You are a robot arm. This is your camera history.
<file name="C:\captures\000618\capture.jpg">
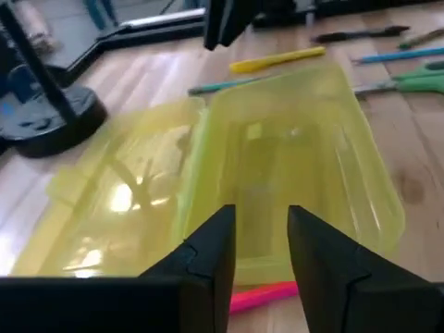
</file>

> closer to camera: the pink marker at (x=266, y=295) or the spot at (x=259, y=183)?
pink marker at (x=266, y=295)
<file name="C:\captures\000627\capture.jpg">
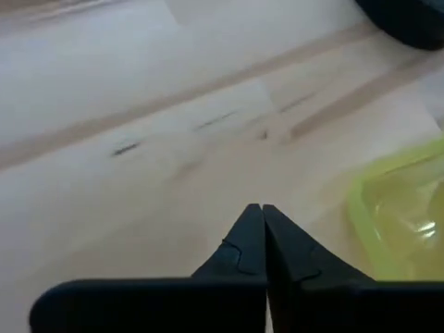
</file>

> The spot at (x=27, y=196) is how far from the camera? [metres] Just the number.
0.135
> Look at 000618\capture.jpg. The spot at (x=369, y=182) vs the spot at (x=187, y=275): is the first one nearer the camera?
No.
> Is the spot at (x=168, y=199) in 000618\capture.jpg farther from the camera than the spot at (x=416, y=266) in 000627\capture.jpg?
Yes.
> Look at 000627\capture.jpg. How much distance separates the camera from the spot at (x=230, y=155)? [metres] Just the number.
0.162
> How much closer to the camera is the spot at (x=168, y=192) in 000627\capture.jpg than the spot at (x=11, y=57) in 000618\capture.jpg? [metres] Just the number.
2.951
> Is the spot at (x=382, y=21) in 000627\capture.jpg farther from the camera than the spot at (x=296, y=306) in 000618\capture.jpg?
Yes.
